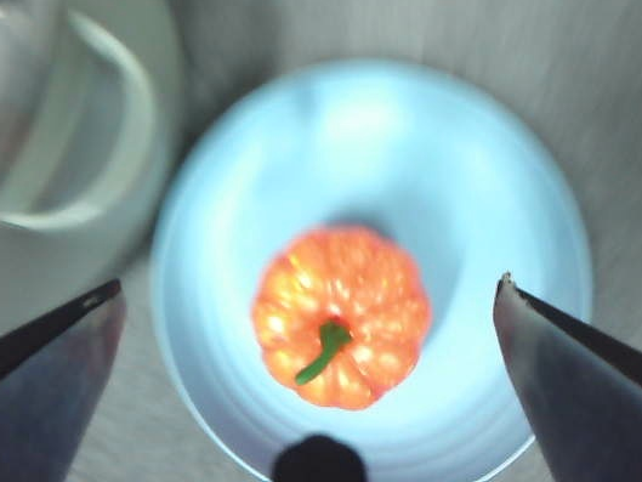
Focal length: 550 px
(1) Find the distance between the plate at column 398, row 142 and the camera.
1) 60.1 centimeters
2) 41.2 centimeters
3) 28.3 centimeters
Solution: 3)
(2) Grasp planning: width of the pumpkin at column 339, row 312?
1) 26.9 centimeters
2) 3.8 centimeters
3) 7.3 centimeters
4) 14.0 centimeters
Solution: 3)
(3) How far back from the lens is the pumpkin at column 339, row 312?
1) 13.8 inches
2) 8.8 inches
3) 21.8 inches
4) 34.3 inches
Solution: 2)
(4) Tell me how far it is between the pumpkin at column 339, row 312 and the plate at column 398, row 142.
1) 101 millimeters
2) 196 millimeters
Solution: 1)
